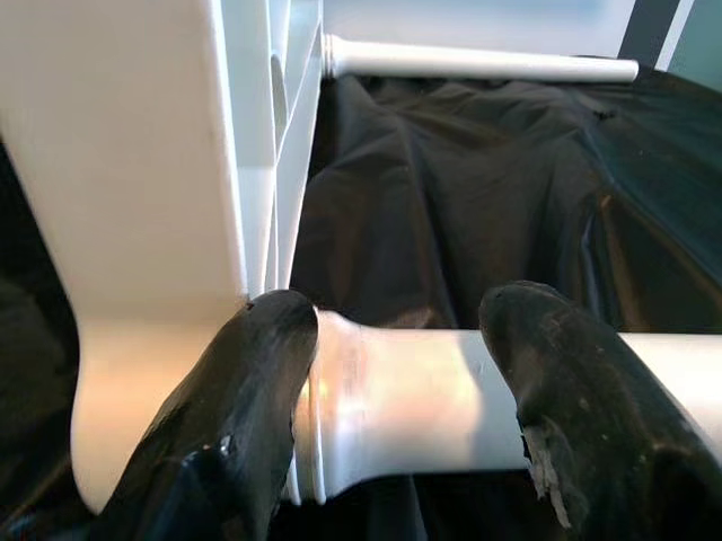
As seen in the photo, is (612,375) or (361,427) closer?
(612,375)

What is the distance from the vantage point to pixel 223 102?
77mm

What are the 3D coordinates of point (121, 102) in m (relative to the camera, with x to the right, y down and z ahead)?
(-0.040, -0.027, 0.075)

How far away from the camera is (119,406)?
0.101m

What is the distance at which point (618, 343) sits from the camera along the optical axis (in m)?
0.068

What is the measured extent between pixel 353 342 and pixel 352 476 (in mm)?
30

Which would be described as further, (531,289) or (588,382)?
(531,289)

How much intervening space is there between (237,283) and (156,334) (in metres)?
0.023

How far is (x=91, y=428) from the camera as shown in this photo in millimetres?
101

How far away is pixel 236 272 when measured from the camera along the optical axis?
9.3 centimetres

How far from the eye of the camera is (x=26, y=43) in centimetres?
7.0

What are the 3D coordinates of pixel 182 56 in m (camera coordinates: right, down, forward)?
(-0.028, -0.033, 0.072)

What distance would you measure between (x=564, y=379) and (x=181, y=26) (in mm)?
78

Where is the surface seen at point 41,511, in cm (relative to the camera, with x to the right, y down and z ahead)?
(-7.5, 5.8, 10.8)

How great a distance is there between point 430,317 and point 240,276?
9.9cm

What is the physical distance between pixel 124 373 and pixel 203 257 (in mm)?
36

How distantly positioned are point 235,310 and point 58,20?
0.189 ft

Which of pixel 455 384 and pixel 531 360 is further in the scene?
pixel 455 384

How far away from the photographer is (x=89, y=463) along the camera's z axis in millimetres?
101

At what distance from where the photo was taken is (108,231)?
8.7cm

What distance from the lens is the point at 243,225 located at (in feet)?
0.301
